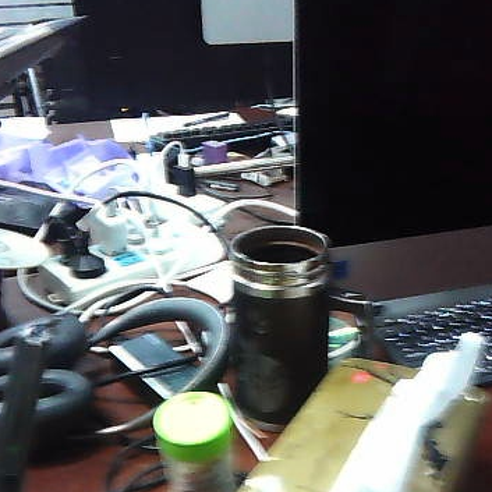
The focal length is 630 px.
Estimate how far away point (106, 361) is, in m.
0.624
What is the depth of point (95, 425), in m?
0.538
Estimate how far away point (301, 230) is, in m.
0.506
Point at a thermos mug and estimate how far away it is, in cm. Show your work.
Position in the image: (280, 329)
Edge pixels: (276, 431), (282, 225)
Size in pixels = √((282 − 276)² + (431 − 225)²) = 206 px
Real size ≈ 17.1 cm
Distance = focal length × real size / size in pixels = 630 × 17.1 / 206 = 52.3 cm
